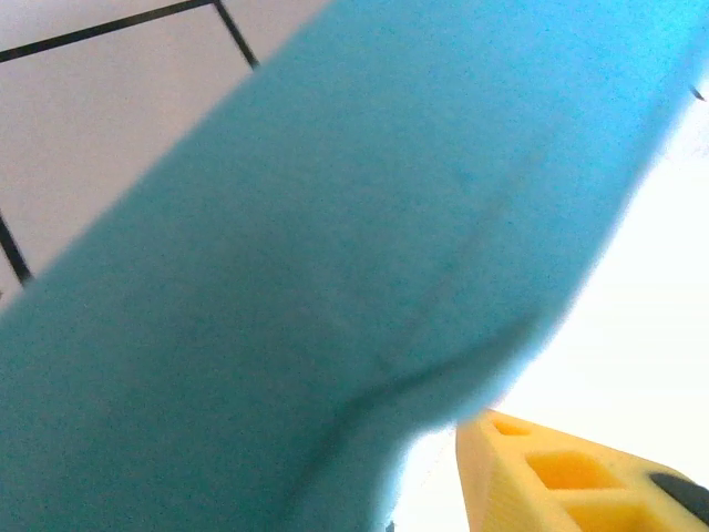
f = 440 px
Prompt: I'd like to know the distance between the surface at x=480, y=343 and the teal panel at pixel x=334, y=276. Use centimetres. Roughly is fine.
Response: around 5 cm

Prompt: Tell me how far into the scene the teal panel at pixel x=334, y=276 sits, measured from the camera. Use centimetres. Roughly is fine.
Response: around 14 cm

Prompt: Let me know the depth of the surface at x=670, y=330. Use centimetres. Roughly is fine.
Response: around 18 cm

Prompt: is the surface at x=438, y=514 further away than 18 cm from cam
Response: no

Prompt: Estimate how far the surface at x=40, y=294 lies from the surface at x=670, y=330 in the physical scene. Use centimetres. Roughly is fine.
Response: around 23 cm

